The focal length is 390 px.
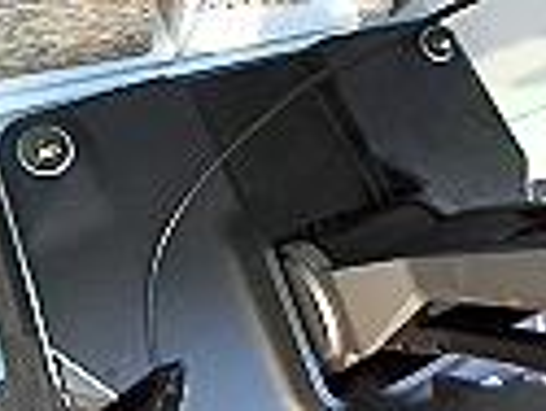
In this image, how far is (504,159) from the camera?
0.57 metres

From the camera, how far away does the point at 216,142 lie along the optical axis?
49.0 cm

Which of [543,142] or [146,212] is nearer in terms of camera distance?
[146,212]

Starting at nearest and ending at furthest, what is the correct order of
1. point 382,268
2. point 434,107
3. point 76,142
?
point 382,268
point 76,142
point 434,107

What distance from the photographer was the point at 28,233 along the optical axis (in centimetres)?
35.8

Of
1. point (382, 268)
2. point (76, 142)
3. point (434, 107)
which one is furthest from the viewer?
point (434, 107)

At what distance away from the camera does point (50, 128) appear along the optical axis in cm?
38.4

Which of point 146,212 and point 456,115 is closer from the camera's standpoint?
point 146,212

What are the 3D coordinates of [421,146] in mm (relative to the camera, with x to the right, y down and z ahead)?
(192, -77, 537)

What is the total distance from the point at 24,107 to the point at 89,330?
402mm

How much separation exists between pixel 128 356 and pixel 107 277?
0.08m

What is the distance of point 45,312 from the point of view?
344 mm

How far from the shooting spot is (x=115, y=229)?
386 millimetres

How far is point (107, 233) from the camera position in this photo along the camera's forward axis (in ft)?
1.25

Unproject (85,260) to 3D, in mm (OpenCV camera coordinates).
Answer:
(-185, 54, 368)

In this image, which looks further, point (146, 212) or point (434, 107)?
point (434, 107)

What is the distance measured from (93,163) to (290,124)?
10.07 inches

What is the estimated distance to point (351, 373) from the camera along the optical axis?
44.5 cm

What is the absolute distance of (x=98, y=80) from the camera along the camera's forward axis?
0.61 meters

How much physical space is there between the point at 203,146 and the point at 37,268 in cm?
21.5

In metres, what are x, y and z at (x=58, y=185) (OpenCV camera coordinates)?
(-0.218, -0.020, 0.379)

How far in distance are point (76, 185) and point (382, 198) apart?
36.0cm

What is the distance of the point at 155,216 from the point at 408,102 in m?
0.37
